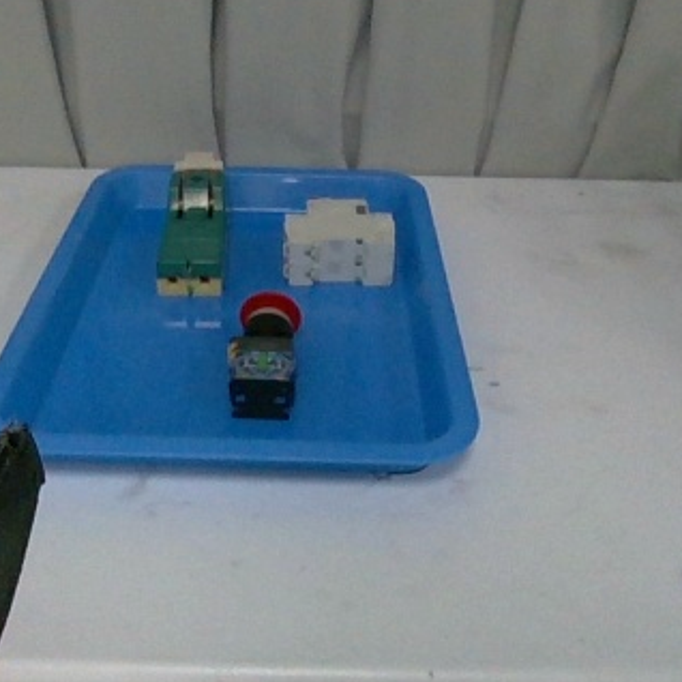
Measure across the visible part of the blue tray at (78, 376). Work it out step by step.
Real size ≈ 26.1 cm
Edge pixels: (26, 308), (455, 325)
Apparent size = sqrt((455 - 26)^2 + (325 - 308)^2) = 429 px
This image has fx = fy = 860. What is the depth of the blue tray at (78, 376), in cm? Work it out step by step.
Distance = focal length * real size / apparent size = 860 * 26.1 / 429 = 52.3 cm
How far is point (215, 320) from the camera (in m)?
0.568
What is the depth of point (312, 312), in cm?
57.7
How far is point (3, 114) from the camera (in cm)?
72.0
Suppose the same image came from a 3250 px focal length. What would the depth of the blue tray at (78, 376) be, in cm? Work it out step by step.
Distance = focal length * real size / apparent size = 3250 * 26.1 / 429 = 197.7 cm
